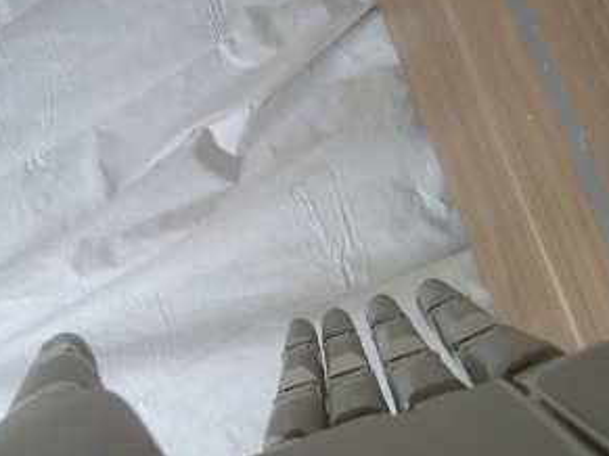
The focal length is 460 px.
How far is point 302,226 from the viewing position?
0.619 m

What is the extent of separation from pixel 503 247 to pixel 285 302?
0.249 metres

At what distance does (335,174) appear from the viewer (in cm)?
62.2

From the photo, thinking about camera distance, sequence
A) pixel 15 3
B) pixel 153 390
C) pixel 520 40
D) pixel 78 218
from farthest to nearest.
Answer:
1. pixel 15 3
2. pixel 78 218
3. pixel 153 390
4. pixel 520 40

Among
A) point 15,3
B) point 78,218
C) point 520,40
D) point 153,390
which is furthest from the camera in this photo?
point 15,3

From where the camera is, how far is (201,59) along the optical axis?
2.146ft

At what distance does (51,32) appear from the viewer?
0.658m

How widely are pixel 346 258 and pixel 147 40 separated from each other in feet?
1.257

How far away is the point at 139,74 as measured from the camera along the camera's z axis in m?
0.652

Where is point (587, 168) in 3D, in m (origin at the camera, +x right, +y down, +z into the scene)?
(0.168, -0.029, 0.325)

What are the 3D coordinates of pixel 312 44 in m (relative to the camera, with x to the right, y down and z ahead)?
(0.004, -0.209, 0.641)

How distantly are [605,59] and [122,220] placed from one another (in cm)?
50.7

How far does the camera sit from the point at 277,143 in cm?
62.6

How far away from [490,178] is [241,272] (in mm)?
304

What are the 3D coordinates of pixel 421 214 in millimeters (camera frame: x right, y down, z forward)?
(140, -11, 621)

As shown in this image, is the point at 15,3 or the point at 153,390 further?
the point at 15,3

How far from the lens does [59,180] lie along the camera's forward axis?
0.640 meters

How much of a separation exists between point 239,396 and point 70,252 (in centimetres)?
28.7

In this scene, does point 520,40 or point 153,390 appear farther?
point 153,390

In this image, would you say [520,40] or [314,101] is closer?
[520,40]

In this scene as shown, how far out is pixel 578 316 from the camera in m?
0.390

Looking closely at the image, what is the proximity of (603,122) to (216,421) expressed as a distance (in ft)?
1.537

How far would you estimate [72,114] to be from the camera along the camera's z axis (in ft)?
2.127
